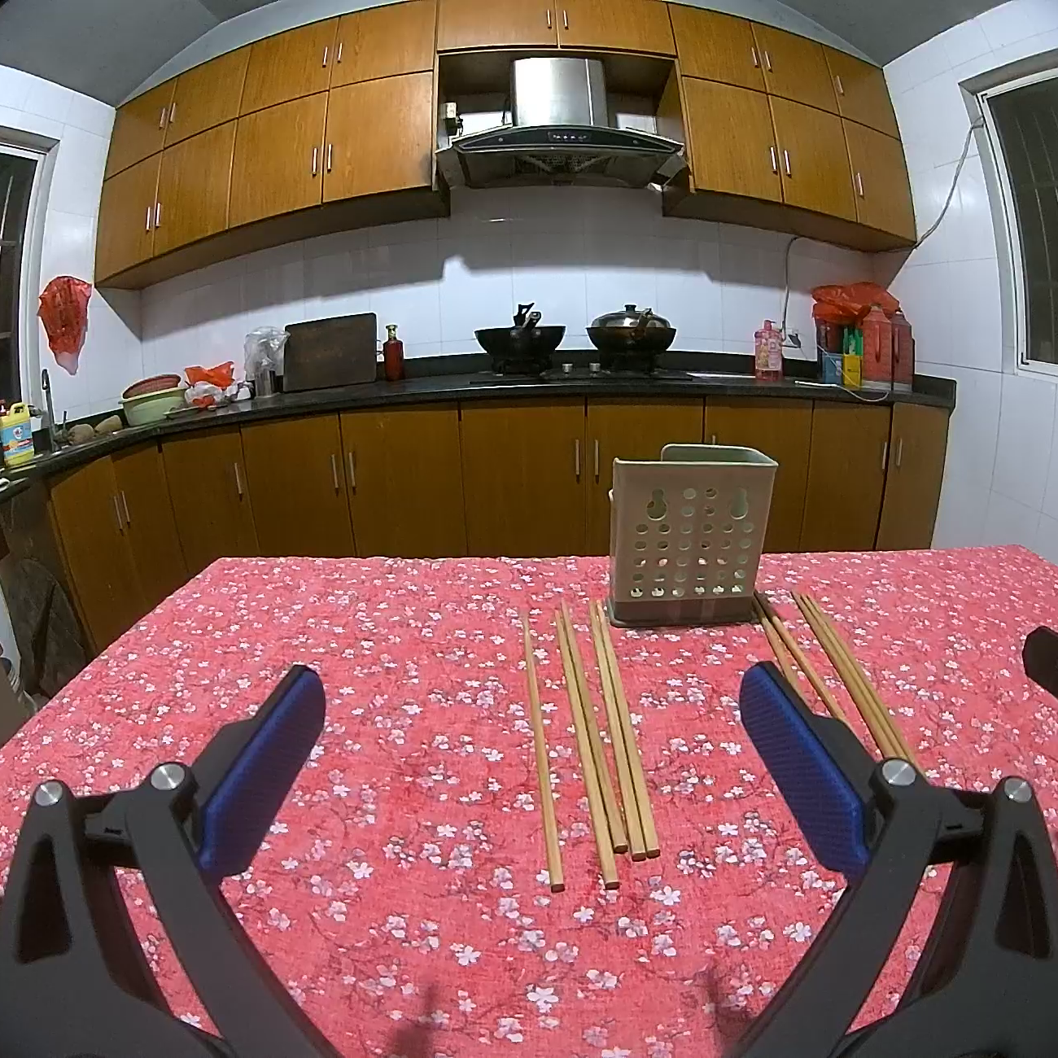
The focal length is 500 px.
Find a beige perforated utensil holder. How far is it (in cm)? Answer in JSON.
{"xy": [688, 538], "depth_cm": 39.4}
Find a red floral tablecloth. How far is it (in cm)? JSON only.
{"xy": [391, 652], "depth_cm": 39.1}
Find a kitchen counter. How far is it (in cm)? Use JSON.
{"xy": [456, 387], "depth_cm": 148.5}
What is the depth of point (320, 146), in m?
1.31
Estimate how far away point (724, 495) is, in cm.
37.9
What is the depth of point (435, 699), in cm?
33.3
